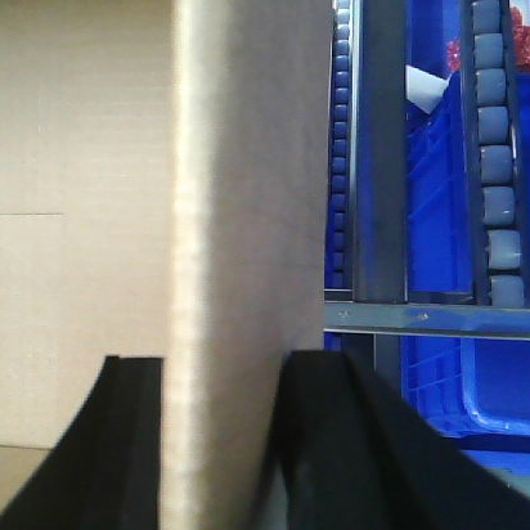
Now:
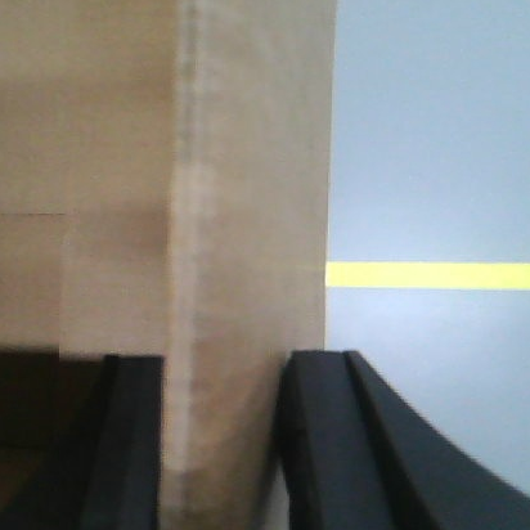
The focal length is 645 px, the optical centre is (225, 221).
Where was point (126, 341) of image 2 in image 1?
[129, 342]
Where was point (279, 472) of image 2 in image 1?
[277, 471]
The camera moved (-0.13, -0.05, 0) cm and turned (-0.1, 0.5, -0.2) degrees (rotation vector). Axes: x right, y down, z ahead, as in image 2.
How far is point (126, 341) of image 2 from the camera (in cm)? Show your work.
In image 1: (129, 342)
Lens distortion: small
With the camera's turn undone = (129, 342) rotated by (0.1, -0.5, 0.2) degrees = (123, 341)
Parallax in x = 123 − 126 = -3 px, too small to triangulate
Depth by eye ≈ 33.5 cm
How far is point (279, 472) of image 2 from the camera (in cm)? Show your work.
In image 1: (277, 471)
Lens distortion: small
With the camera's turn undone = (277, 471) rotated by (0.1, -0.5, 0.2) degrees = (270, 470)
Parallax in x = 270 − 279 = -9 px, too small to triangulate
Depth by eye ≈ 10.4 cm
